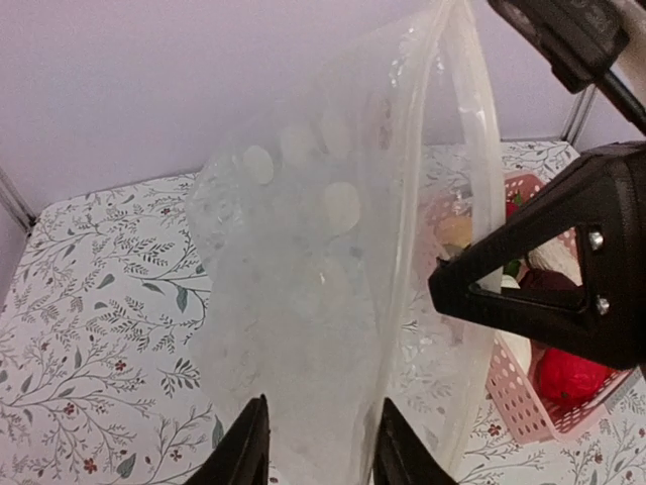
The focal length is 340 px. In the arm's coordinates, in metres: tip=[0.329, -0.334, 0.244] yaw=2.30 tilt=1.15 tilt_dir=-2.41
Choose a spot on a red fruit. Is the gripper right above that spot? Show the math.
Red fruit: at (570, 379)
Spot straight below the gripper: (323, 460)
Gap right in the image ≈ 0.234 m
Gap up in the image ≈ 0.037 m
Image right, in the arm's axes = (cos(yaw), sin(yaw)) = (cos(2.30), sin(2.30)) = (-0.666, 0.746)
Image up, in the arm's axes = (-sin(yaw), cos(yaw)) = (-0.746, -0.666)
Move = gap right × image right + gap up × image up = 0.234 × (-0.666, 0.746) + 0.037 × (-0.746, -0.666) = (-0.183, 0.150) m
Goal = tip + move = (0.329, -0.334) + (-0.183, 0.150) = (0.146, -0.184) m
Length of the move = √((-0.183)² + 0.150²) = 0.237 m
Lined up (within 0.02 m)? 0.237 ≥ 0.02, so no
